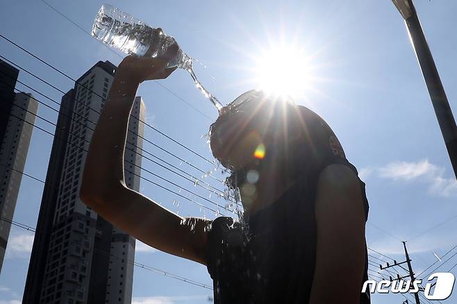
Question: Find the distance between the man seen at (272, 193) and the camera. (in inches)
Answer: 52.7 inches.

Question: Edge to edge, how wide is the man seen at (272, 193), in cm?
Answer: 46.3 centimeters.

